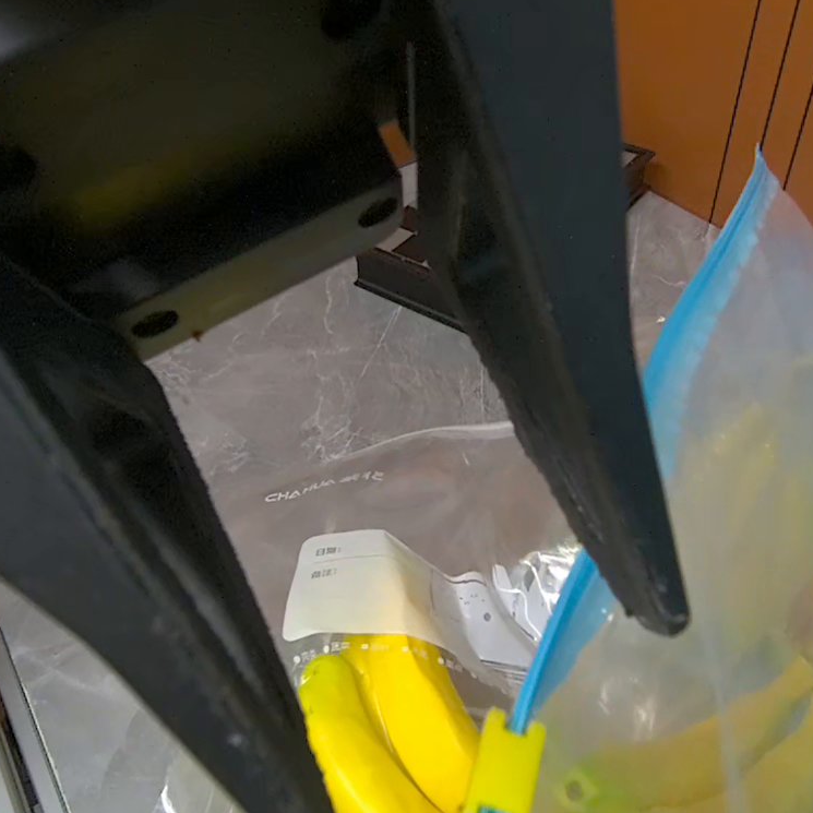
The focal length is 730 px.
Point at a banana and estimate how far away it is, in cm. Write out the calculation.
Location: (406, 685)
Edges: (385, 738), (459, 700)
Apparent size = √((459 − 385)² + (738 − 700)²) = 83 px
True size ≈ 3.5 cm
Distance = focal length × true size ÷ apparent size = 730 × 3.5 ÷ 83 = 30.8 cm
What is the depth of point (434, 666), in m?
0.335
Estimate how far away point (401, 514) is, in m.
0.509
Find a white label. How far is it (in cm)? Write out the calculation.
Location: (370, 585)
Edges: (294, 579), (504, 611)
Apparent size = √((504 − 294)² + (611 − 579)²) = 212 px
True size ≈ 11.3 cm
Distance = focal length × true size ÷ apparent size = 730 × 11.3 ÷ 212 = 38.9 cm
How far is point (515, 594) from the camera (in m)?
0.414
